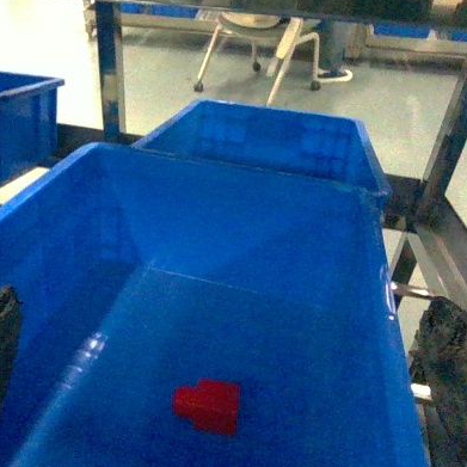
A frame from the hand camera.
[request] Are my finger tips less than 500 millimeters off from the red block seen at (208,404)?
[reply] Yes
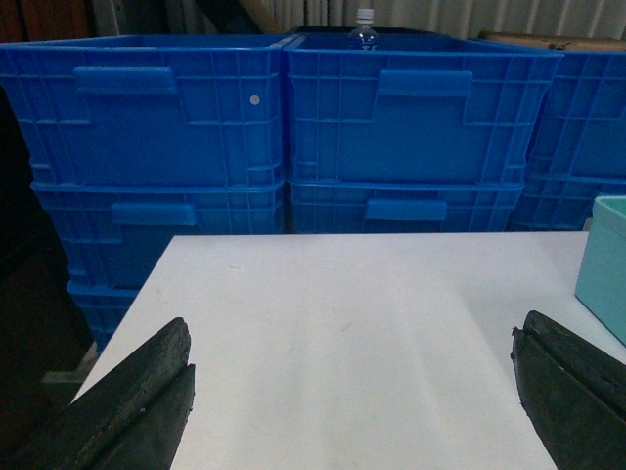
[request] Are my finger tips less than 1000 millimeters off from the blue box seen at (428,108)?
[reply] Yes
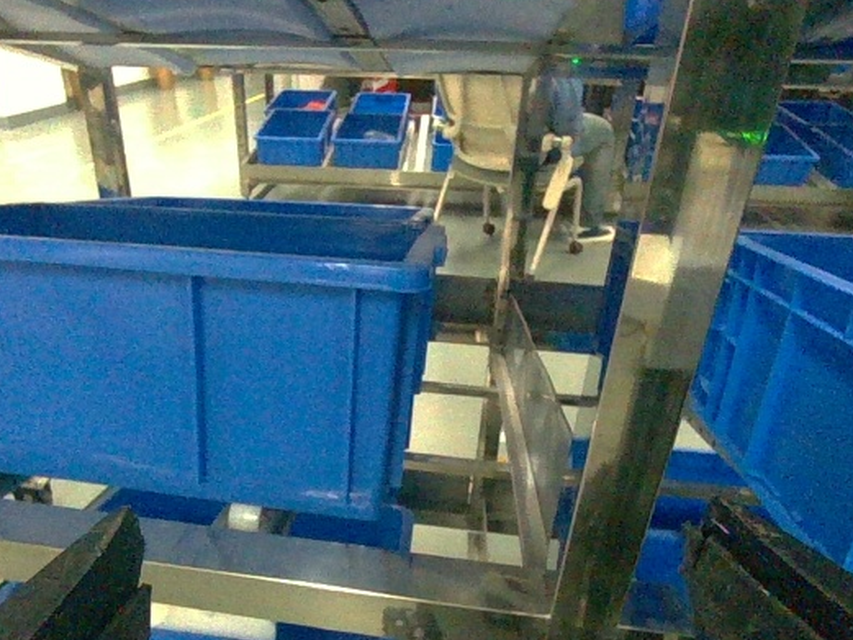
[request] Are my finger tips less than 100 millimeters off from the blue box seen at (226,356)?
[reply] No
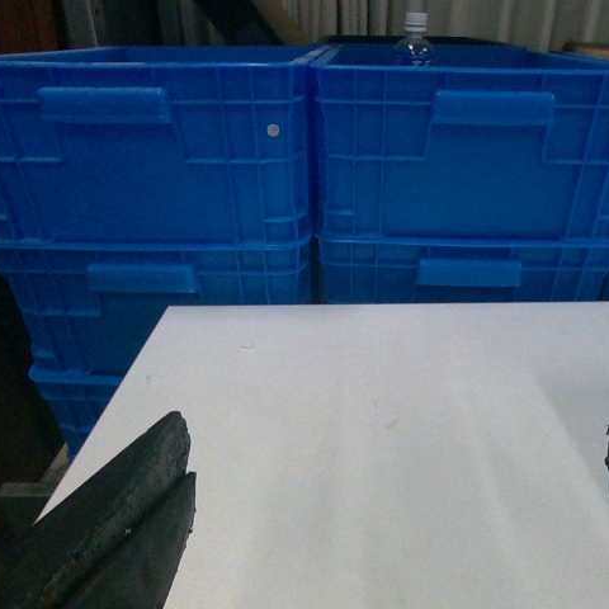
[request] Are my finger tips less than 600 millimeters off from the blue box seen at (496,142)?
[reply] Yes
